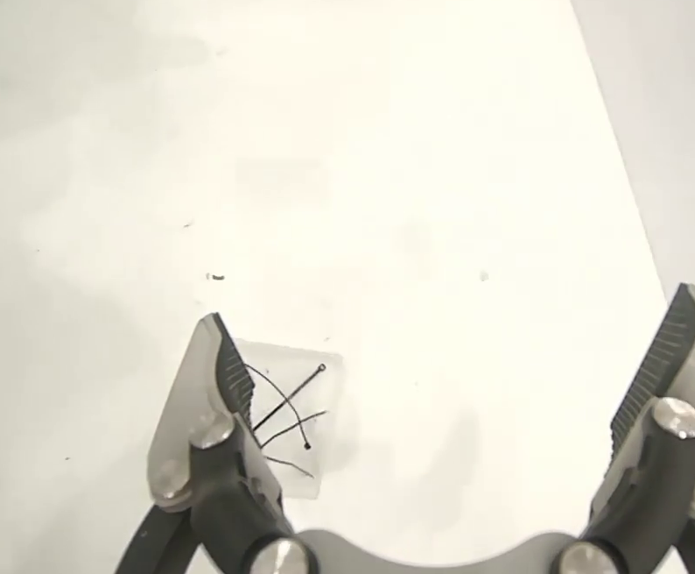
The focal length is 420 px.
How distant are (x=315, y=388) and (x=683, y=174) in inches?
55.69

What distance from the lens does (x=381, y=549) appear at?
0.30m

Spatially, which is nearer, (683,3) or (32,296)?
(32,296)

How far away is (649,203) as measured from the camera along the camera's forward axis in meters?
1.08

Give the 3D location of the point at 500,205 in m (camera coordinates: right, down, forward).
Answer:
(0.138, -0.073, 0.351)

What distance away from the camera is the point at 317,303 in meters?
0.33

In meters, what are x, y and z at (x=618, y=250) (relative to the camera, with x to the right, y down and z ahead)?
(0.254, -0.035, 0.348)

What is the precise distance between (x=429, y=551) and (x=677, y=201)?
4.351 feet

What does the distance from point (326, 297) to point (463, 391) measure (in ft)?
0.43

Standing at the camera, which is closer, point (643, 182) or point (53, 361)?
point (53, 361)

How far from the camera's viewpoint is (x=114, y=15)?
0.35 m

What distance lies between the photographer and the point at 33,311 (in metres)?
0.31

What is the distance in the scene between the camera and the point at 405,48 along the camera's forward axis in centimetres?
37.2

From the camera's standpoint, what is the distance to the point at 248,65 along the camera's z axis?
1.174ft

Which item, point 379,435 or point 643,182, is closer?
point 379,435

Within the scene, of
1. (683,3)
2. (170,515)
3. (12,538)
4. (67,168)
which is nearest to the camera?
(170,515)

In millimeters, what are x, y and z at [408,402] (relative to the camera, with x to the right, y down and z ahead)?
(51, 88, 318)

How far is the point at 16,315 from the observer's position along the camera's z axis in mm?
312

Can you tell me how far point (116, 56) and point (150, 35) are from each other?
0.103 ft

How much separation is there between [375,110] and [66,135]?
9.24 inches

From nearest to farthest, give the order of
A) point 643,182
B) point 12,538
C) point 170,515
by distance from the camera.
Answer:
point 170,515 → point 12,538 → point 643,182

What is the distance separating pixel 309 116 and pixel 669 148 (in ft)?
4.38

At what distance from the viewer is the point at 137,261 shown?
325 millimetres
